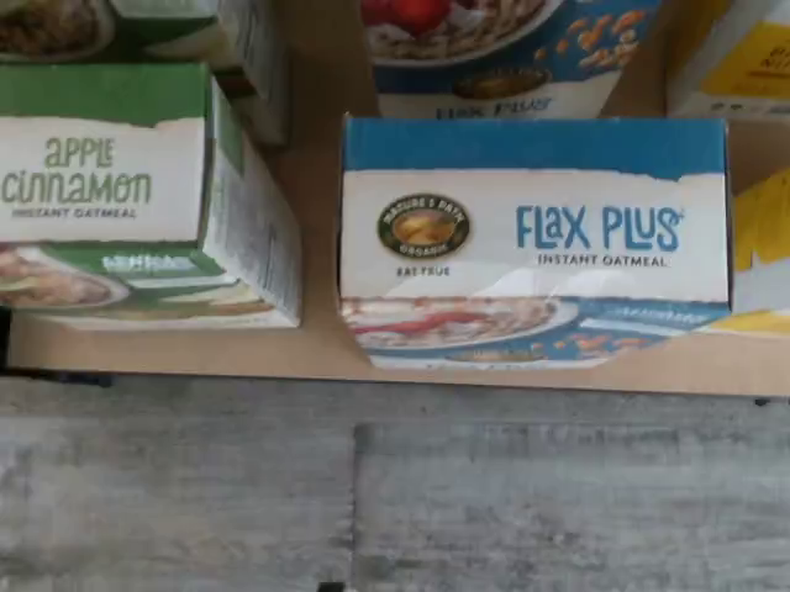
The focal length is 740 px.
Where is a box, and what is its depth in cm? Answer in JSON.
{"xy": [506, 243], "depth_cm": 23.3}
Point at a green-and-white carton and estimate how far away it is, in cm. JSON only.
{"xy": [231, 36], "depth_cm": 32.2}
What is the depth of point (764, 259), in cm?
31.3
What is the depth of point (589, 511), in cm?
50.0
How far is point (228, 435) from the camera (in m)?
0.515
